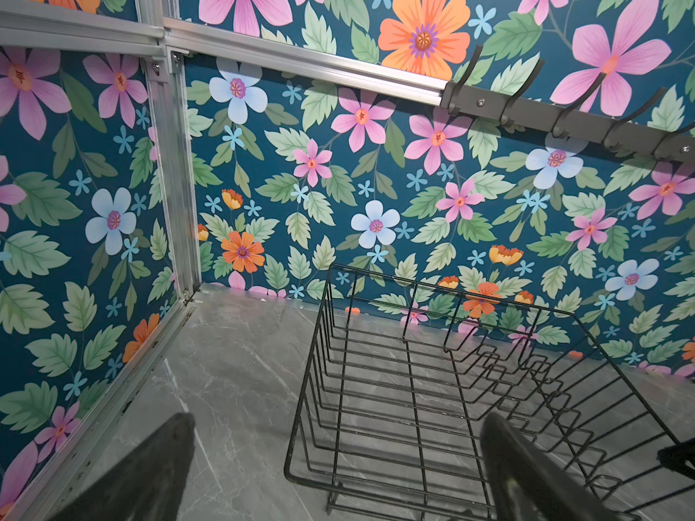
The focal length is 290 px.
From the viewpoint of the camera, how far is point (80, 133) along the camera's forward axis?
0.325 meters

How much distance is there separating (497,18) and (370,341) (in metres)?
0.490

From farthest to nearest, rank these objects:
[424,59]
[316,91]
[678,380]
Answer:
1. [678,380]
2. [316,91]
3. [424,59]

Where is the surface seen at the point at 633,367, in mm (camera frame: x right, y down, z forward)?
(638, 224, 666)

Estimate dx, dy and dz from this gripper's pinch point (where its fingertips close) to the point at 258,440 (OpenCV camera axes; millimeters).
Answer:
(-113, 167, 278)

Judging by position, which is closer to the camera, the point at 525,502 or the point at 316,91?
the point at 525,502

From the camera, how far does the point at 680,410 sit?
1.882 feet

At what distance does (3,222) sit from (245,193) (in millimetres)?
303

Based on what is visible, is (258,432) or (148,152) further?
(148,152)

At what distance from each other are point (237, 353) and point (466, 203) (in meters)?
0.455

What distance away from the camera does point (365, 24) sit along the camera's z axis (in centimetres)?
39.2

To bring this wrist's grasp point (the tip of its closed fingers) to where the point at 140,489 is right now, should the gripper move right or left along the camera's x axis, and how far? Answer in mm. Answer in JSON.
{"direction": "left", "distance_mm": 46}

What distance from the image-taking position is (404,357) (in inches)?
21.08

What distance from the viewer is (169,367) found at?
16.74 inches

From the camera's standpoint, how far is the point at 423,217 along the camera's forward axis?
1.740 ft

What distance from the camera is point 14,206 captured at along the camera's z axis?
0.269 m

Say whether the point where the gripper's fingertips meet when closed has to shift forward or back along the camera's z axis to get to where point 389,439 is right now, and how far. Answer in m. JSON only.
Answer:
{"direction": "forward", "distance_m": 0.310}

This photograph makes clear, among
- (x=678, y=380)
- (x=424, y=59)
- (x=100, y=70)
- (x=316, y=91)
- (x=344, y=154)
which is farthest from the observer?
(x=678, y=380)

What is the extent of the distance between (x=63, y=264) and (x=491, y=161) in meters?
0.606

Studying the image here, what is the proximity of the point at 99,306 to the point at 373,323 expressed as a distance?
0.450 metres

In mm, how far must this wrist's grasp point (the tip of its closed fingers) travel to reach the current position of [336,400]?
375

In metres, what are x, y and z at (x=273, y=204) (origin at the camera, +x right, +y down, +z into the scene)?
(-0.136, -0.095, 0.525)

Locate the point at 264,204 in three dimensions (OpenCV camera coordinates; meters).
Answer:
(-0.154, -0.095, 0.527)

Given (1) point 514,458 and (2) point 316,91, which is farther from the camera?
(2) point 316,91

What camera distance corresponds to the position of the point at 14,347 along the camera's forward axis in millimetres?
288

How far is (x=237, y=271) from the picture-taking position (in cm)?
59.9

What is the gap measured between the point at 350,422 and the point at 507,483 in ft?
1.223
